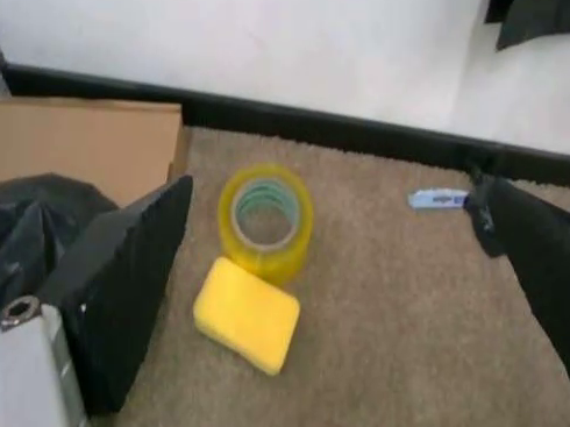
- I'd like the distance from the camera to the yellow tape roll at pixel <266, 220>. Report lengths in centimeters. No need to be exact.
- 52 centimeters
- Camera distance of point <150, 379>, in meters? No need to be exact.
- 0.43 meters
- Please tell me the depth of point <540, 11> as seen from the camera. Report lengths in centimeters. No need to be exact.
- 38 centimeters
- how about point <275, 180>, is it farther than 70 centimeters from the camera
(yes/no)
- No
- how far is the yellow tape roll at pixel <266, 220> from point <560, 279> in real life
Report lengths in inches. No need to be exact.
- 17 inches
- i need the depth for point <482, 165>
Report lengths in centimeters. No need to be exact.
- 57 centimeters
